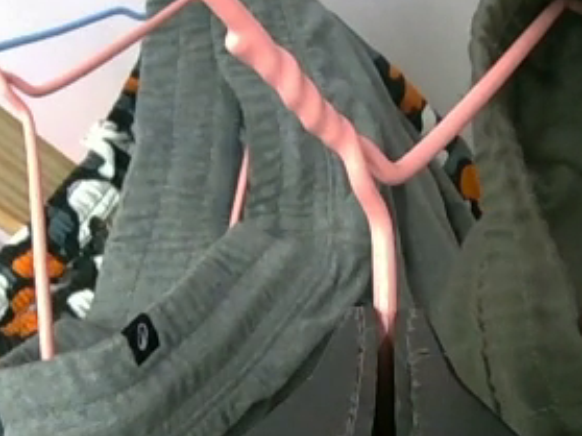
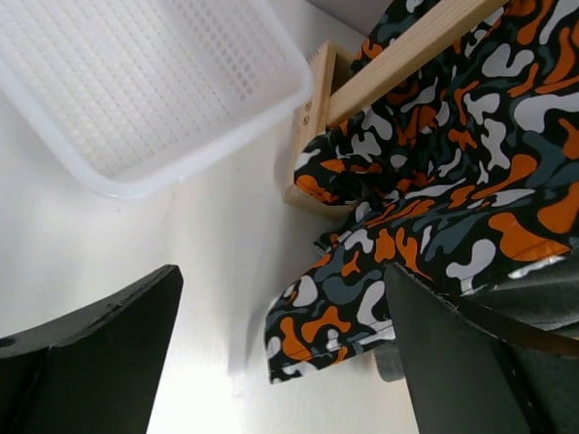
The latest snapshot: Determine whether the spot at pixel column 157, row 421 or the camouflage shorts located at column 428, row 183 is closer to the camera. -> The spot at pixel column 157, row 421
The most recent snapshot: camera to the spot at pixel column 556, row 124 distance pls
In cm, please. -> Approximately 25.8 cm
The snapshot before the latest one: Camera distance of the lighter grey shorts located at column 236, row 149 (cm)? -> Approximately 42.1 cm
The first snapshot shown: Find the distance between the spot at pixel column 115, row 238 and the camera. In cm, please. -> Approximately 38.5 cm
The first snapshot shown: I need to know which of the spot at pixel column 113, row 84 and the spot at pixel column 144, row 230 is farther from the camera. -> The spot at pixel column 113, row 84
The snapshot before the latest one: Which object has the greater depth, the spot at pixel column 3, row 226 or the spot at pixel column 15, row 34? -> The spot at pixel column 15, row 34
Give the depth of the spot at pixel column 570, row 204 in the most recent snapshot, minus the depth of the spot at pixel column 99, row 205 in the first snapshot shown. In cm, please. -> -20.6 cm
